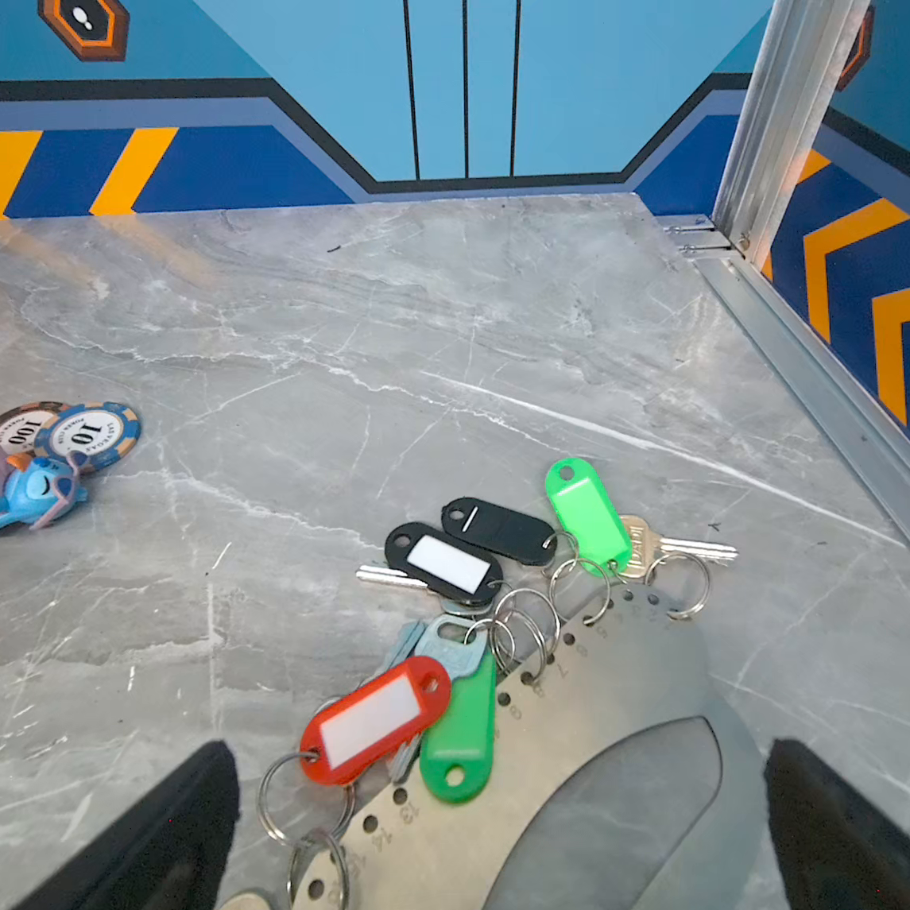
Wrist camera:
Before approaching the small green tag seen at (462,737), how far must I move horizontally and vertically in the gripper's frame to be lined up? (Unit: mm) left by 10mm; down by 58mm
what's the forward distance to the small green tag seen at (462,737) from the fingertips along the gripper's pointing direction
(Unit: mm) approx. 50mm
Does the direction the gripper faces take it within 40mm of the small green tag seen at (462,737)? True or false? false
